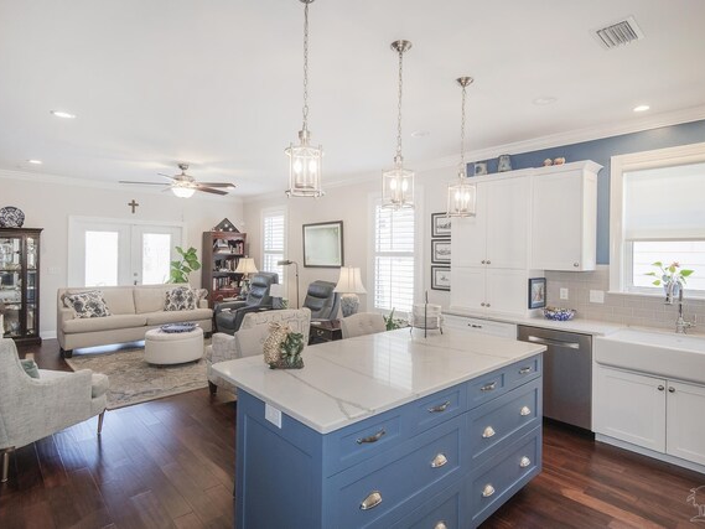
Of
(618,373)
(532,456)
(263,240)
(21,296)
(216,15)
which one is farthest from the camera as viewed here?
(263,240)

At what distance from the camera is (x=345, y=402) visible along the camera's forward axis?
1615 millimetres

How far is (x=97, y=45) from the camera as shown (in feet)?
8.01

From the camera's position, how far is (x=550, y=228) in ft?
12.3

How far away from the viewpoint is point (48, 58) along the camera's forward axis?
263 cm

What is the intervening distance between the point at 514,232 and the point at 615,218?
2.85 feet

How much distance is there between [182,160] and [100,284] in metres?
3.48

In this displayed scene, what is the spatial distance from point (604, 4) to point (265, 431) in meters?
2.57

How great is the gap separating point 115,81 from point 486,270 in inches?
143

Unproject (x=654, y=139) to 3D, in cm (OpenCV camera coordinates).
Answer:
(261, -108, 343)

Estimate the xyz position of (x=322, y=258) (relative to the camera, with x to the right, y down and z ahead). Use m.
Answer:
(-0.50, -0.11, 6.90)

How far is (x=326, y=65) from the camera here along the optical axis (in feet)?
8.62

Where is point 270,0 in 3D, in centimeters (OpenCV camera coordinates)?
(-40, -129, 198)

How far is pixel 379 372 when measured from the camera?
2040mm

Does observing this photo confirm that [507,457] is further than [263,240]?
No

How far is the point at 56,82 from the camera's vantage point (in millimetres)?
2995

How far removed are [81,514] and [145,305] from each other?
15.9 ft

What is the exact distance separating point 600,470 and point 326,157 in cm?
420

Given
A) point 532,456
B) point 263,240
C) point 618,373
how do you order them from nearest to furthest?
1. point 532,456
2. point 618,373
3. point 263,240

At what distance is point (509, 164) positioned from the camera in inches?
167

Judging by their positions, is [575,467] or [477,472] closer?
[477,472]

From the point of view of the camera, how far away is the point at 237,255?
886cm

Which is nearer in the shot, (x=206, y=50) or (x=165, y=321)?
(x=206, y=50)
